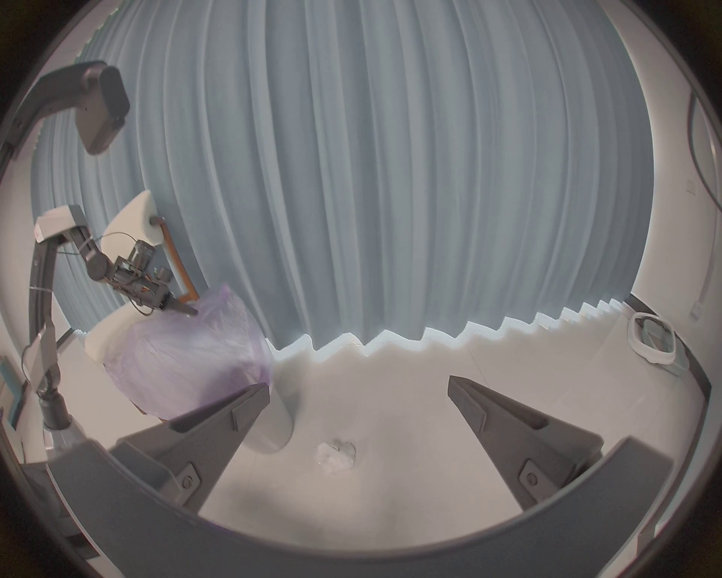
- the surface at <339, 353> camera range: 82.8 centimeters
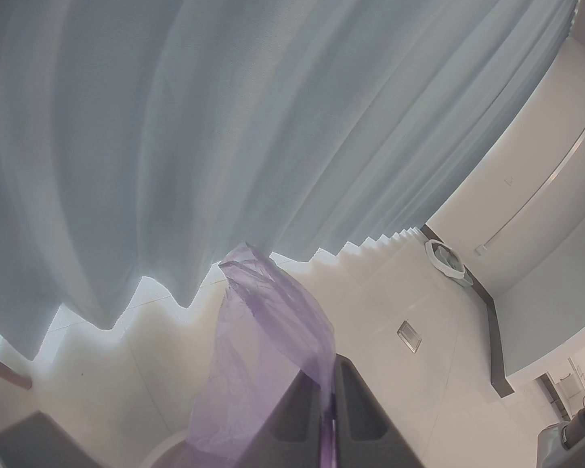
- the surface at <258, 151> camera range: 38.4 centimeters
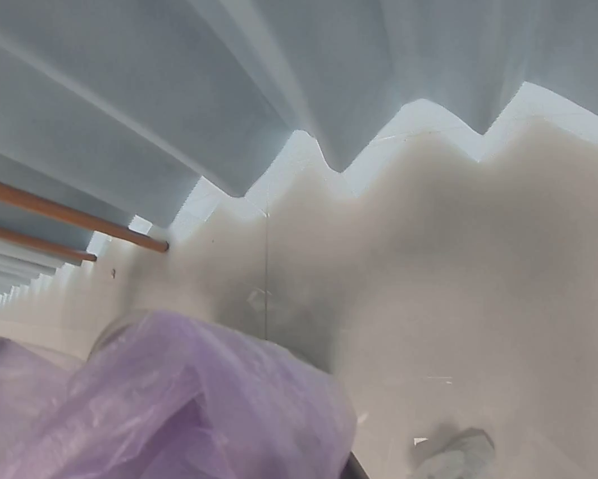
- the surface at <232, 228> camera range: 55.1 centimeters
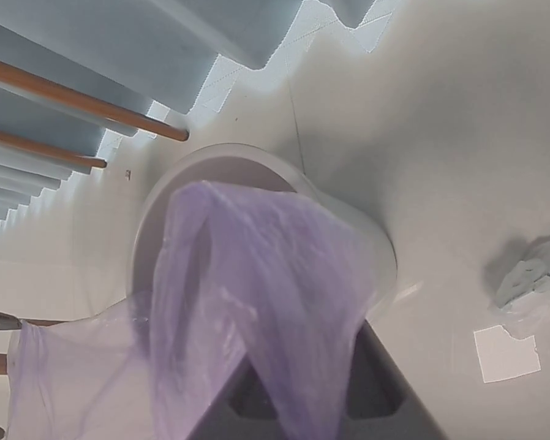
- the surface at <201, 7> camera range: 36.8 centimeters
